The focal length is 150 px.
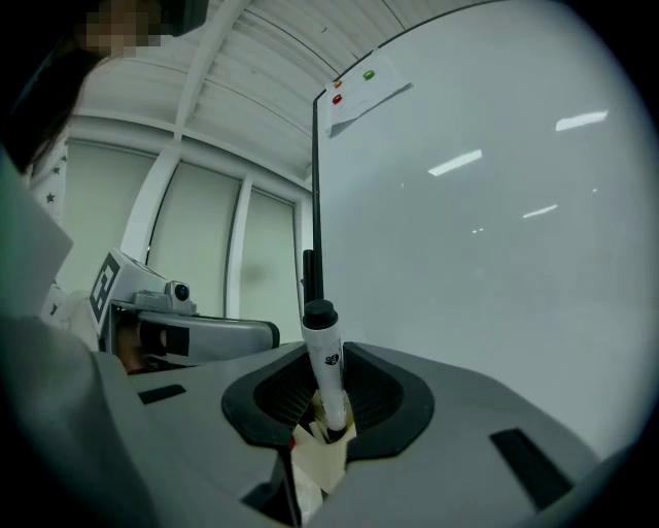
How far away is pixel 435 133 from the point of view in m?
0.095

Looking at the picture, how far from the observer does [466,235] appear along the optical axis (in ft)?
0.287

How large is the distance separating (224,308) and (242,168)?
1.131 meters

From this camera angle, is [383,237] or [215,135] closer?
[383,237]

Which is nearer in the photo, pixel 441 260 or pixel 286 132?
pixel 441 260

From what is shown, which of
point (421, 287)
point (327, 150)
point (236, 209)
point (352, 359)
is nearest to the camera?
point (352, 359)

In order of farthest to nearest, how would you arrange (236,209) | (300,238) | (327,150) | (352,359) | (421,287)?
1. (300,238)
2. (236,209)
3. (327,150)
4. (421,287)
5. (352,359)

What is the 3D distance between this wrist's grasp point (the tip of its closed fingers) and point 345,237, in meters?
0.103

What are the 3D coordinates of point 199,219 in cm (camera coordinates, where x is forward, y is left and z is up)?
(90.7, 95.1, 31.6)

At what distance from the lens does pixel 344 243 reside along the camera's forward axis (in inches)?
6.60

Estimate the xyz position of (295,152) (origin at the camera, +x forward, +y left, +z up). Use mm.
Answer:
(1194, 318, 983)

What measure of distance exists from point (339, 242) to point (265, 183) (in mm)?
1397

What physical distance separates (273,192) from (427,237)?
1.507 m

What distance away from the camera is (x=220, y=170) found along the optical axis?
1025 mm

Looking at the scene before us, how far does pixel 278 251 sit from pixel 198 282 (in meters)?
0.684

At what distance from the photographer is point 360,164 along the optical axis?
15.4cm

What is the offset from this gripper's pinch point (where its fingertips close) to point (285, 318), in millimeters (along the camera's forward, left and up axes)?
(1192, 389, -433)

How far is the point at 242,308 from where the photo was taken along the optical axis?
3.495 ft

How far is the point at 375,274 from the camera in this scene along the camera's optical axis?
142mm

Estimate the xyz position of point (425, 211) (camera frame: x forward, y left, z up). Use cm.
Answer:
(10.8, -7.5, 4.0)

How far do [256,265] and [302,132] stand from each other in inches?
45.20

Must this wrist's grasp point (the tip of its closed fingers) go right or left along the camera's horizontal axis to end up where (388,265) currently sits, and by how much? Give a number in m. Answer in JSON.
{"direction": "right", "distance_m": 0.058}

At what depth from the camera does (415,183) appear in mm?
112

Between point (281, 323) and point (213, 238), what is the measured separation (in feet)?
2.849

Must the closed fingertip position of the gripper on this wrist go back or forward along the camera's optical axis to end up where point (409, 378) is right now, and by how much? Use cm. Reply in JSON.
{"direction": "back", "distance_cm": 5.2}

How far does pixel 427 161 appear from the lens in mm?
103

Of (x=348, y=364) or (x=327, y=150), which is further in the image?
(x=327, y=150)
